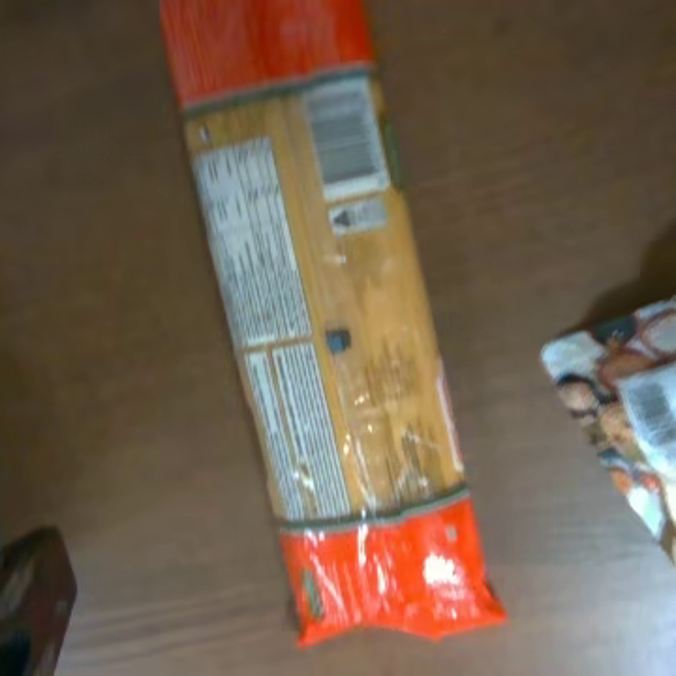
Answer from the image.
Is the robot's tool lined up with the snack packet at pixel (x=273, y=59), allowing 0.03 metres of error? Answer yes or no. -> no
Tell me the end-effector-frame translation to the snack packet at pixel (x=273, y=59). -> left 0.049 metres / up 0.071 metres / forward 0.192 metres
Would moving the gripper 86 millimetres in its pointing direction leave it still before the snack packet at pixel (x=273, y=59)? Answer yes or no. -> yes
